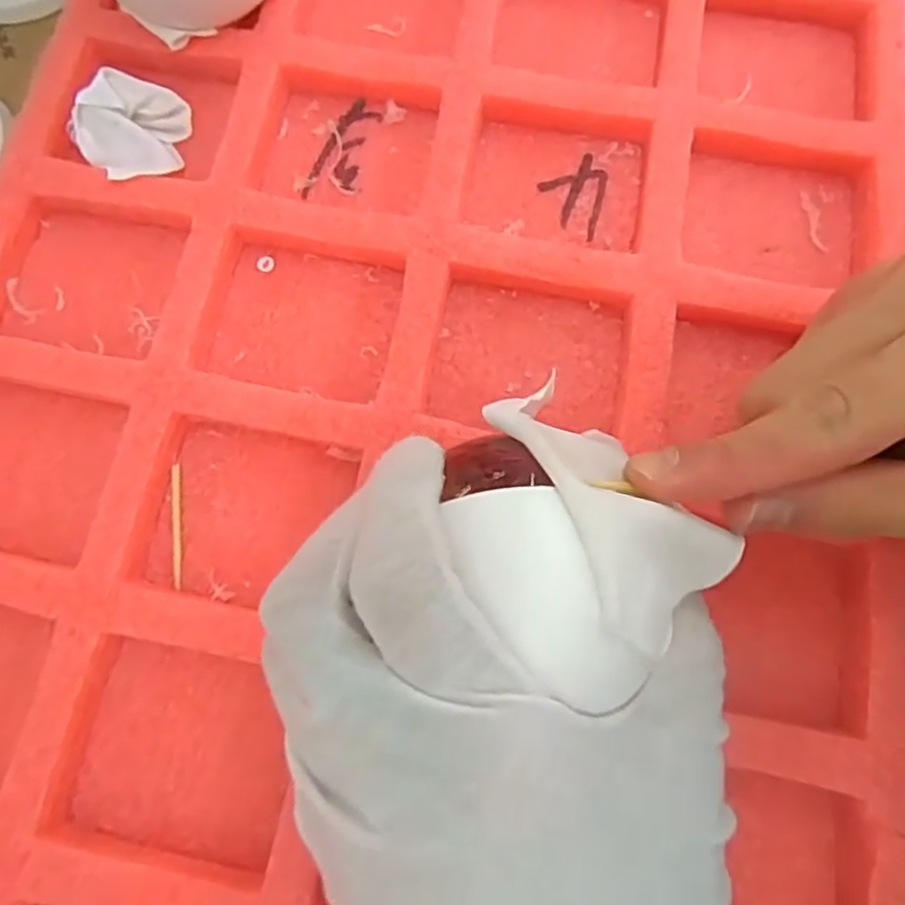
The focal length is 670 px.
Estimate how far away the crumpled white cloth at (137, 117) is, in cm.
25.4
